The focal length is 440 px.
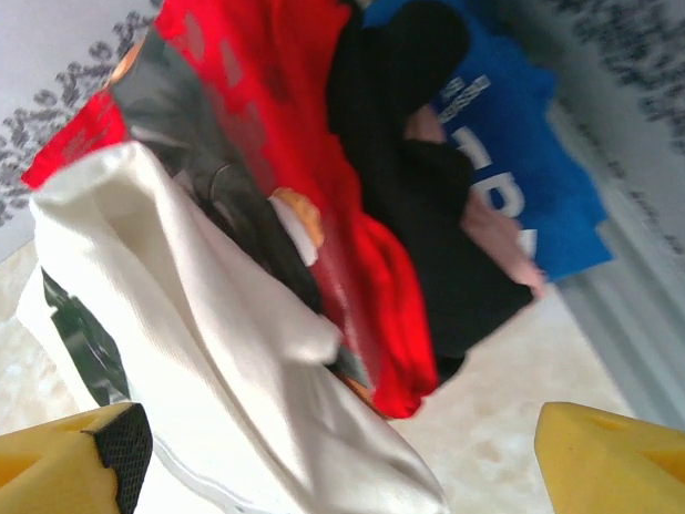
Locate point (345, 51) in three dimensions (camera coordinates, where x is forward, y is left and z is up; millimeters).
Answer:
(182, -1, 86)

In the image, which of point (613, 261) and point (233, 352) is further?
point (613, 261)

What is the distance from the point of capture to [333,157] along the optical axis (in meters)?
0.173

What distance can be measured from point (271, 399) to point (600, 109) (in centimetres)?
25.8

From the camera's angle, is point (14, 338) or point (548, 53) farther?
point (14, 338)

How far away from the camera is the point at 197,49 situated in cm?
17.9

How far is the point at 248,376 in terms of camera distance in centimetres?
13.9

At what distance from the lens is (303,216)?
0.162 metres

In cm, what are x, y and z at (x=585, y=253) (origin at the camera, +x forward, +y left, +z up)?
(23.5, -13.2, 0.2)

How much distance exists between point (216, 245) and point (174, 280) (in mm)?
18

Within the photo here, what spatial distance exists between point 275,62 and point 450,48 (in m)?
0.087

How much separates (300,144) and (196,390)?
9.4 centimetres

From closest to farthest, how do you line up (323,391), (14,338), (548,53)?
1. (323,391)
2. (548,53)
3. (14,338)

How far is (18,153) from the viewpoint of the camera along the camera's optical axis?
0.362m

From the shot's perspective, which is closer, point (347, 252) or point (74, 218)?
point (74, 218)

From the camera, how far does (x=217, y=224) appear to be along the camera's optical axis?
0.180 m

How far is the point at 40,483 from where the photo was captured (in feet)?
0.203

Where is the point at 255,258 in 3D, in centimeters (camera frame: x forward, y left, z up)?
(17.6, 3.5, -0.1)

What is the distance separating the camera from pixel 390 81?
0.180 meters

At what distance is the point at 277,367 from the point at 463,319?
7.8 cm

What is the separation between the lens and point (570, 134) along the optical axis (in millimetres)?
303

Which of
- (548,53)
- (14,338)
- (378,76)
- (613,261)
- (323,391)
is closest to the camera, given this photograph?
(323,391)

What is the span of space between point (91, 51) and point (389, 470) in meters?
0.340
